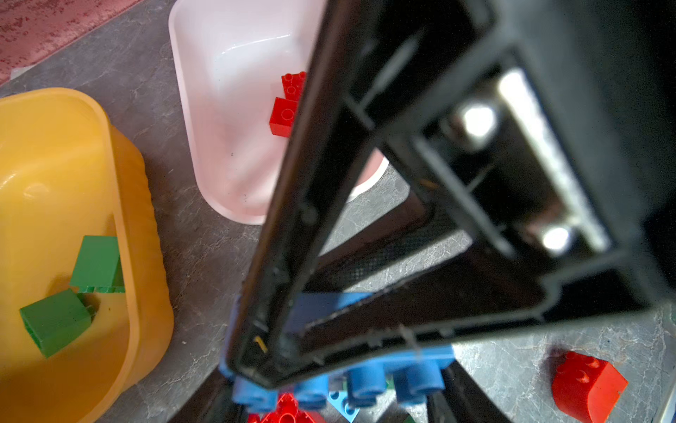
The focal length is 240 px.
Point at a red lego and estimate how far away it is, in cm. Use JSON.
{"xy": [285, 106], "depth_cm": 25.2}
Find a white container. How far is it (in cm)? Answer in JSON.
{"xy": [240, 43], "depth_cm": 28.9}
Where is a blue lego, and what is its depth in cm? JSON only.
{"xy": [414, 367], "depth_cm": 6.9}
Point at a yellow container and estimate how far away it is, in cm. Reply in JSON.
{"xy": [74, 182], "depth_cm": 24.2}
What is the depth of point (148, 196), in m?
0.23
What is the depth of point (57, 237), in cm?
22.8
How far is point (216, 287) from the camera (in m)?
0.23
